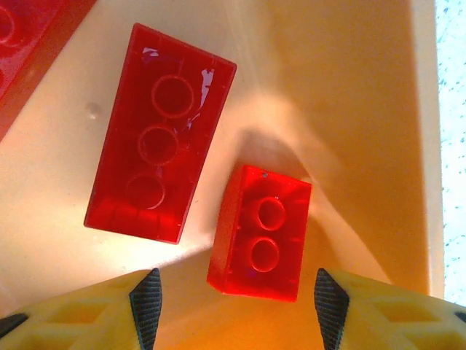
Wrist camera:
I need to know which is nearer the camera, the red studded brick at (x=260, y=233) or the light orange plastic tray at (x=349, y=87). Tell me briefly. The light orange plastic tray, it seems.
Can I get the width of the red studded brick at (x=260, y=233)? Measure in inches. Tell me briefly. roughly 1.4 inches
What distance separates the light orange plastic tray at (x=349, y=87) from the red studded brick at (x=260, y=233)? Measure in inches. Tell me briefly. That's roughly 2.4 inches.
